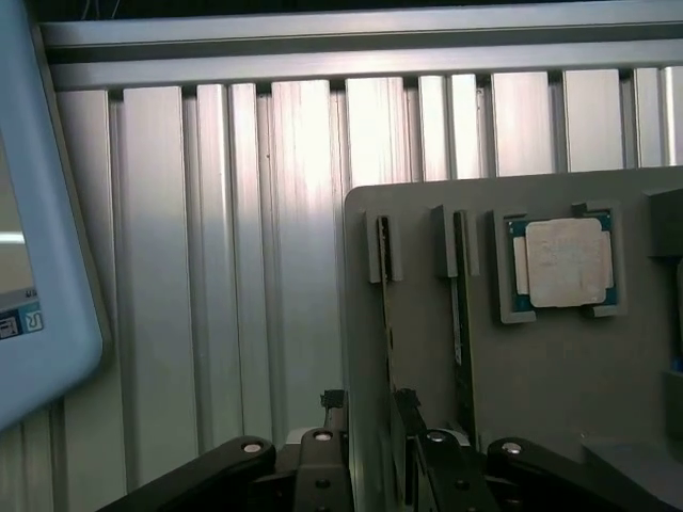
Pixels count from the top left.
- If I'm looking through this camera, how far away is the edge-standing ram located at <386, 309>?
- 20.2 centimeters
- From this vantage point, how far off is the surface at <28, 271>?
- 19.0 centimeters
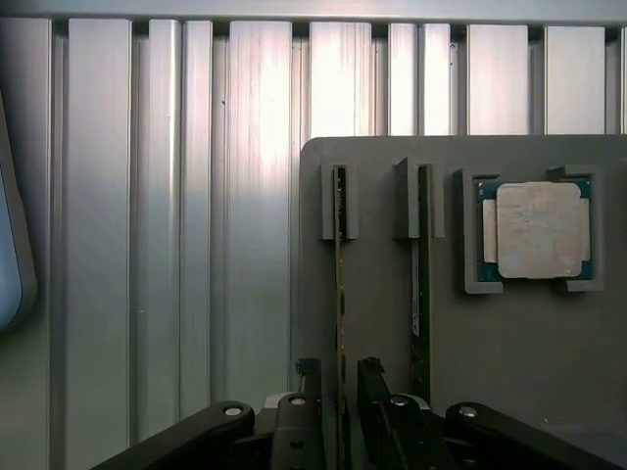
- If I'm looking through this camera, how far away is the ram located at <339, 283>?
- 16.8 centimeters
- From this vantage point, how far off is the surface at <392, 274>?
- 18.3 centimeters
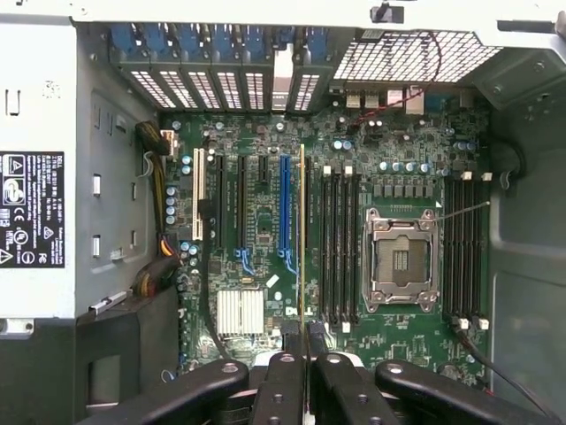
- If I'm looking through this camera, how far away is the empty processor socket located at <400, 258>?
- 34.4 centimeters
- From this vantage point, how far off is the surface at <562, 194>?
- 27.0 centimeters
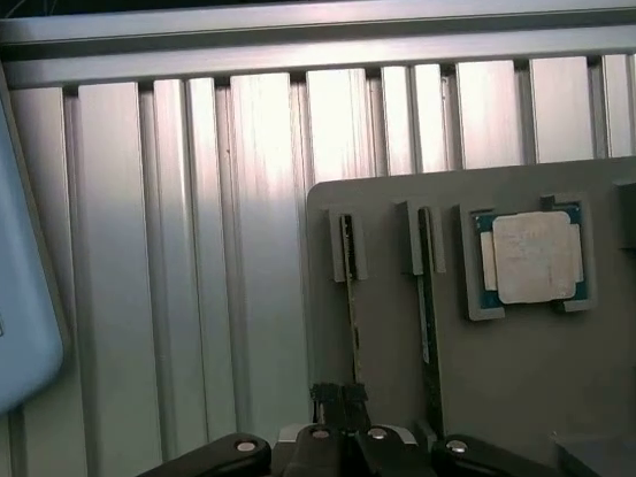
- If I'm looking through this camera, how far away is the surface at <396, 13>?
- 24.1 centimeters
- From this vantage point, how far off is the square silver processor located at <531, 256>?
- 21.9 centimeters
